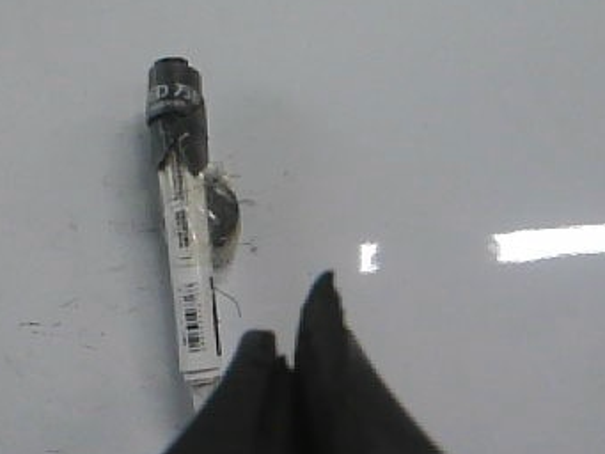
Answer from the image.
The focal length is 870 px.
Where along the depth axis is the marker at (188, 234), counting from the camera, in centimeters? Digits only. 30.7
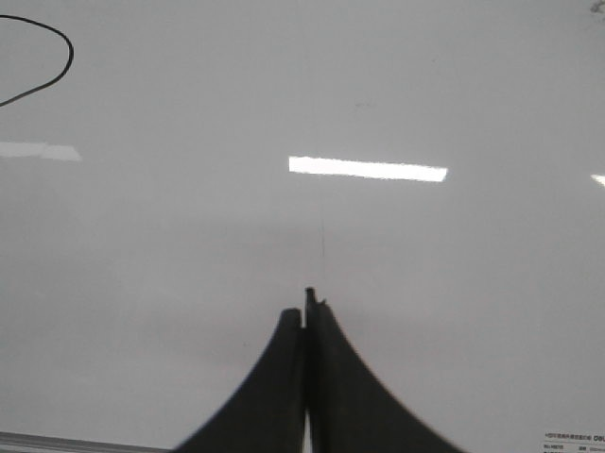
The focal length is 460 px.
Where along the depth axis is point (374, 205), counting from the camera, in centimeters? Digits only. 30.2
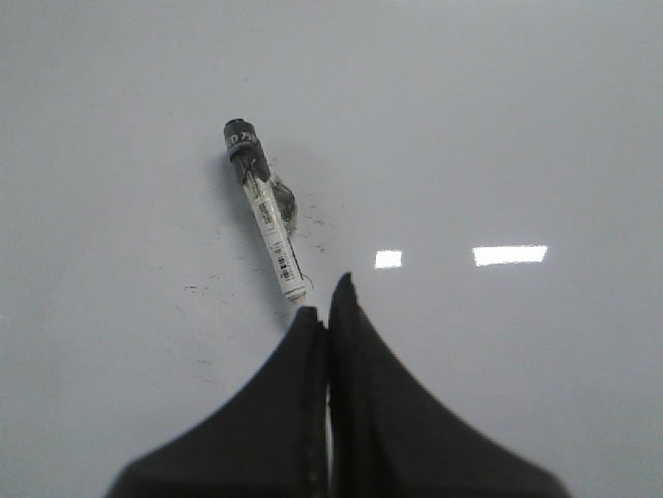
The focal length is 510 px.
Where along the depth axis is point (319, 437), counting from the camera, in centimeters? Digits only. 7.5
